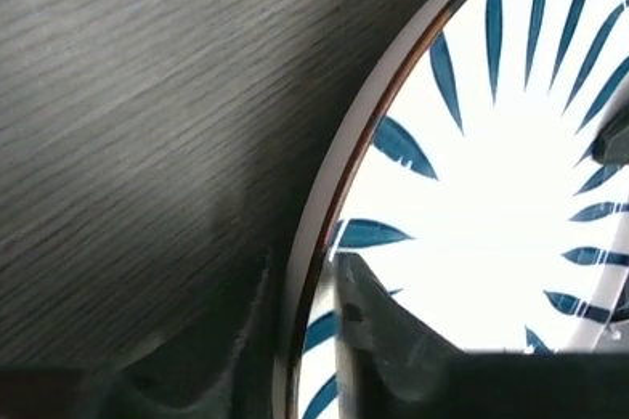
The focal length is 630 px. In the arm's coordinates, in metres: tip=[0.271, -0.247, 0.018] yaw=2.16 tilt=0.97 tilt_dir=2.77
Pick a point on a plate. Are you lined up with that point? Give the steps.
Plate: at (461, 178)
Where the gripper would land if lowered straight down: (283, 250)
Offset right in the picture ≈ 0.066 m
Offset up in the picture ≈ 0.002 m
Picture right, in the arm's axes = (cos(yaw), sin(yaw)) = (cos(2.16), sin(2.16)) = (-0.556, 0.831)
Picture up, in the arm's axes = (-sin(yaw), cos(yaw)) = (-0.831, -0.556)
Move = offset right × picture right + offset up × picture up = 0.066 × (-0.556, 0.831) + 0.002 × (-0.831, -0.556) = (-0.038, 0.054) m
Goal = tip + move = (0.271, -0.247) + (-0.038, 0.054) = (0.233, -0.193) m
Length of the move = √((-0.038)² + 0.054²) = 0.066 m
Lined up (within 0.02 m)? 0.066 ≥ 0.02, so no
